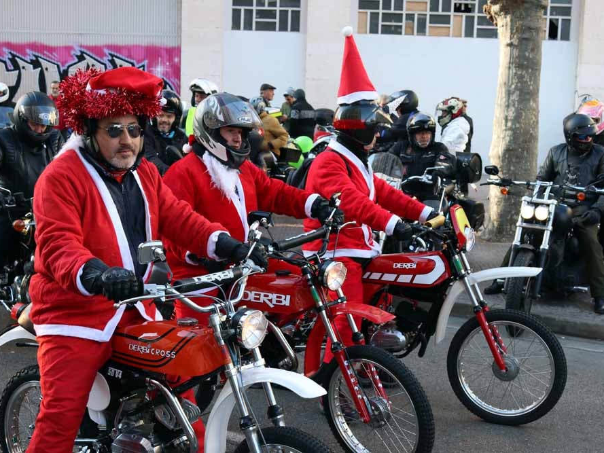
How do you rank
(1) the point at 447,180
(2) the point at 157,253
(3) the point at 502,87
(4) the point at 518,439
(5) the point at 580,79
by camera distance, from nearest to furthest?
(2) the point at 157,253 < (4) the point at 518,439 < (1) the point at 447,180 < (3) the point at 502,87 < (5) the point at 580,79

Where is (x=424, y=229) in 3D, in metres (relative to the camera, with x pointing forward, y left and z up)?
(4.85, -0.71, -0.02)

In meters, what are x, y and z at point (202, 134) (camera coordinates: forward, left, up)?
(4.68, 0.55, 0.51)

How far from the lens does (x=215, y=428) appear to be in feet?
10.5

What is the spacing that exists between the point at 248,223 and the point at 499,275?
1.51 metres

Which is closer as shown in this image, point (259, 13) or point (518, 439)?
point (518, 439)

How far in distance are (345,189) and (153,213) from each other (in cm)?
176

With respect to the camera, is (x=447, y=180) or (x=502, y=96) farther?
(x=502, y=96)

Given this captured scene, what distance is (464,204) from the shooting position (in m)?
7.83

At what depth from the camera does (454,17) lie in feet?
68.3

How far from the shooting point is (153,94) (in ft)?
11.5

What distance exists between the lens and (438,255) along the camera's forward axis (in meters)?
5.08

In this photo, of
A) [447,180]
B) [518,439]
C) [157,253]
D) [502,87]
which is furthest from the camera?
[502,87]

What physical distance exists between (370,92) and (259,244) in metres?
2.29

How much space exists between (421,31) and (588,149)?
1392cm

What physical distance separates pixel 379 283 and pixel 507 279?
6.61 ft

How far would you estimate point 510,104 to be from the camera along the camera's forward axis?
34.6 ft

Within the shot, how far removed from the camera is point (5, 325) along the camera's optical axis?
7124mm

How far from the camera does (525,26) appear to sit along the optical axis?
1024 centimetres

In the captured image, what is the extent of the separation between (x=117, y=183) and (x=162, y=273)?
694mm

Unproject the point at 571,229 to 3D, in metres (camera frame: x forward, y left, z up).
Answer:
(7.58, -2.42, -0.02)

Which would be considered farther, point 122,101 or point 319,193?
point 319,193

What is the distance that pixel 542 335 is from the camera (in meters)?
4.79
